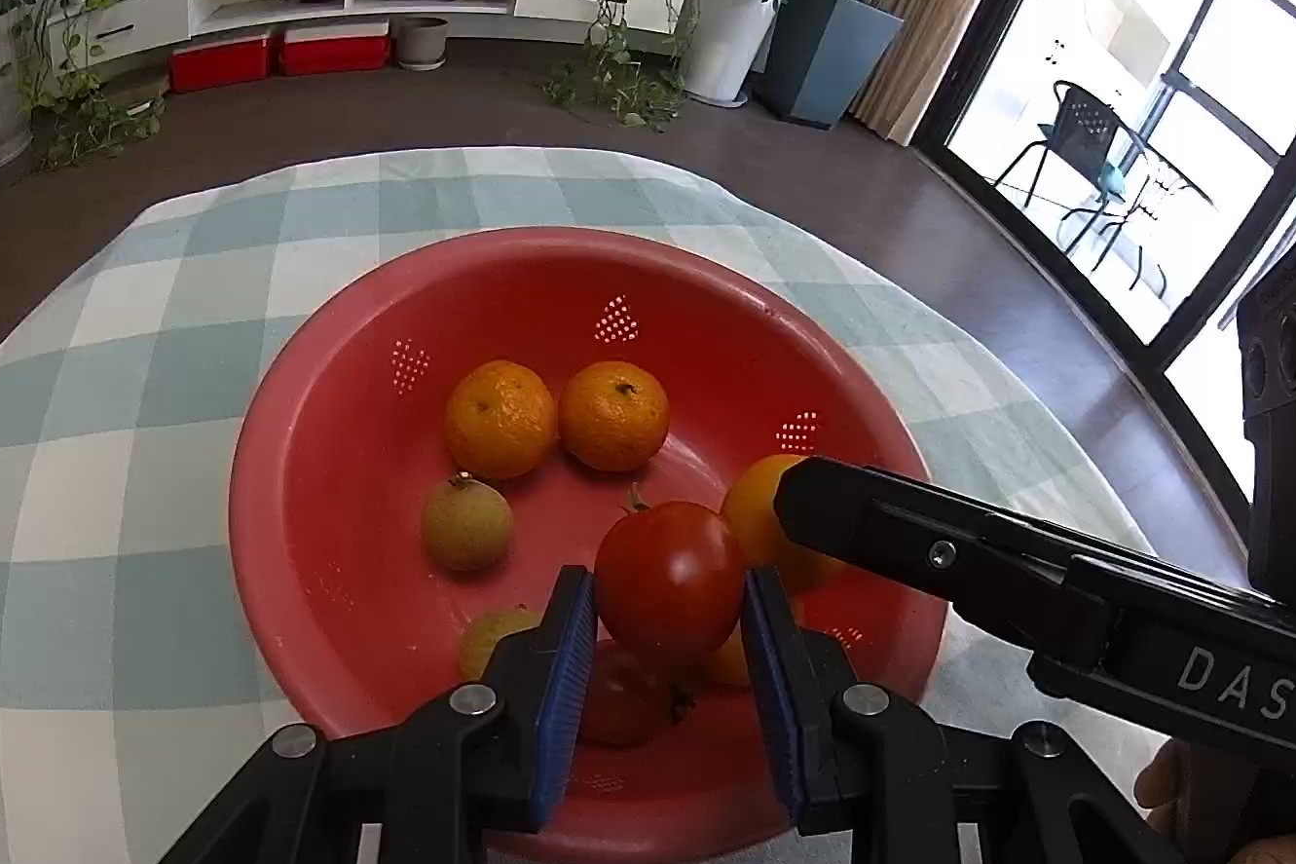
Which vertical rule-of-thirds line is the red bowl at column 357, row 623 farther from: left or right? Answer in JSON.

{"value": "right"}

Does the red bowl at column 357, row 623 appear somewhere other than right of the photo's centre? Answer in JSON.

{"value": "yes"}

